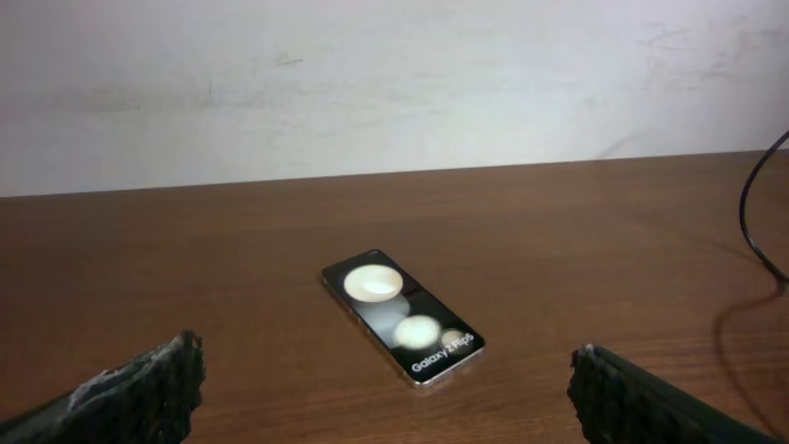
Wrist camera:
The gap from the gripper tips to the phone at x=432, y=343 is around 23.1cm.
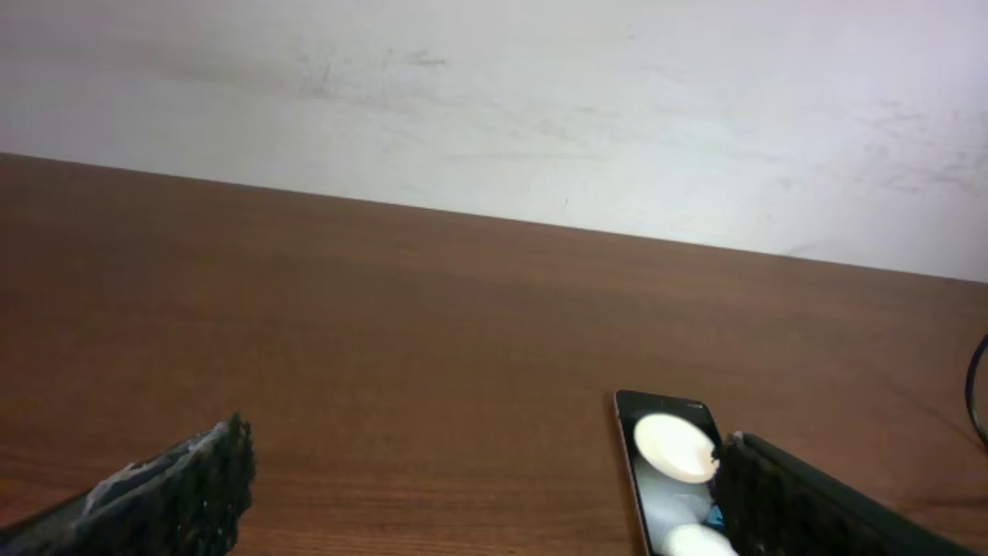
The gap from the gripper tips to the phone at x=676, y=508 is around 24.4cm.
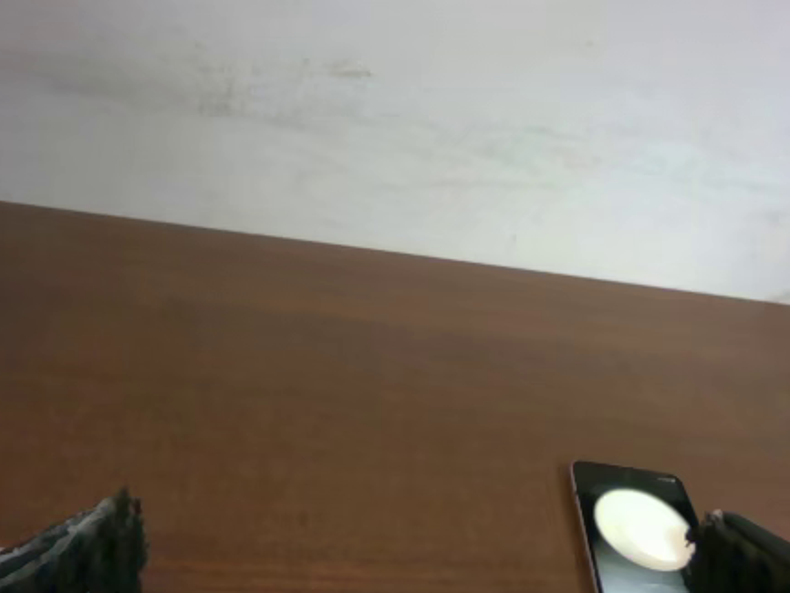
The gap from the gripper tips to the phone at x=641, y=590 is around 24.8cm.
